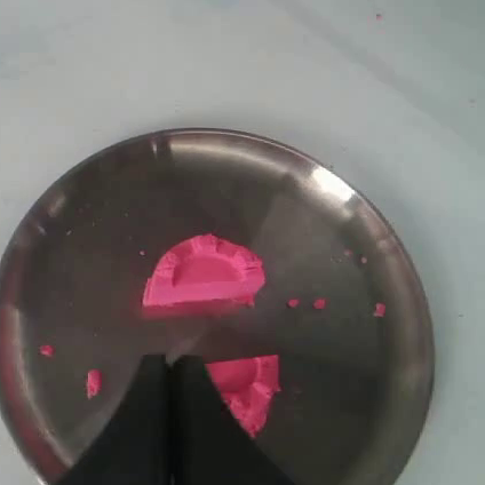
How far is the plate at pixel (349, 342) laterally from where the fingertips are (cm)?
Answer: 11.1 centimetres right
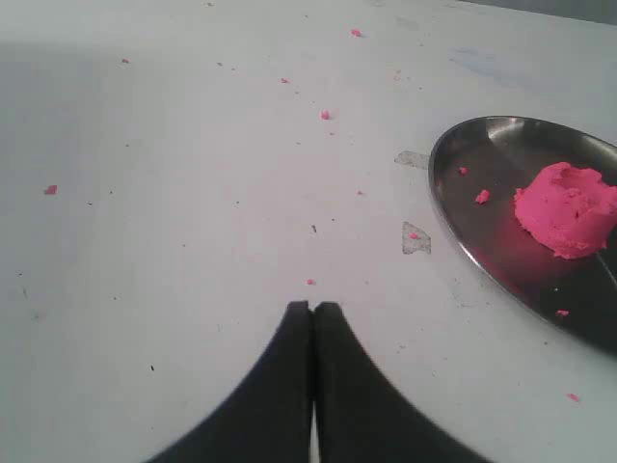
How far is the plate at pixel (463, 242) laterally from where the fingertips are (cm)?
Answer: 10.4 centimetres right
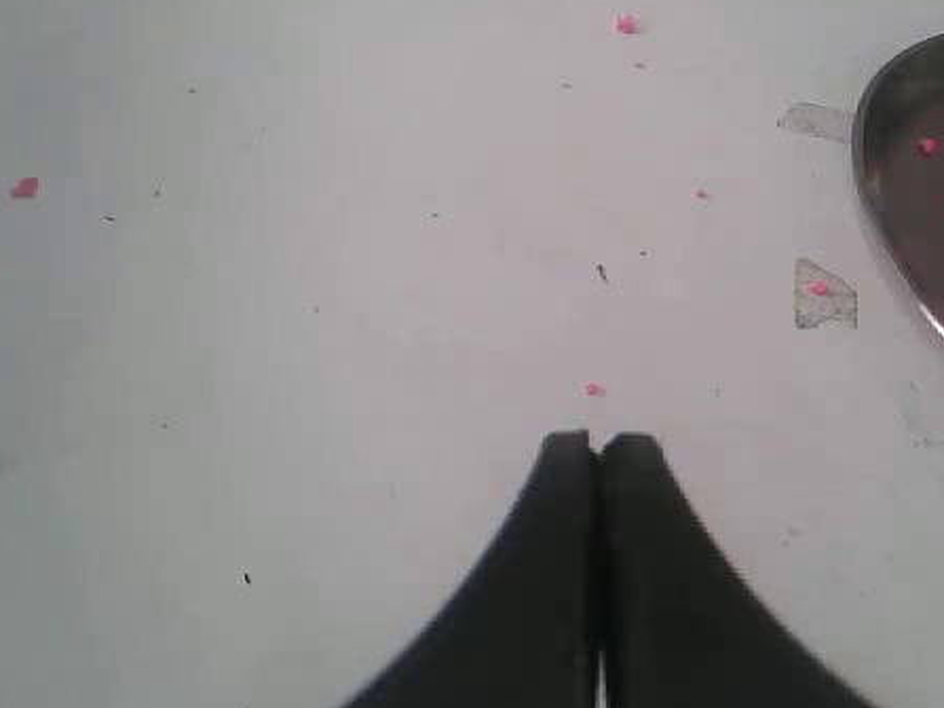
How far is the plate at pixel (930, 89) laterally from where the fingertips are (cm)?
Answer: 13.6 centimetres right
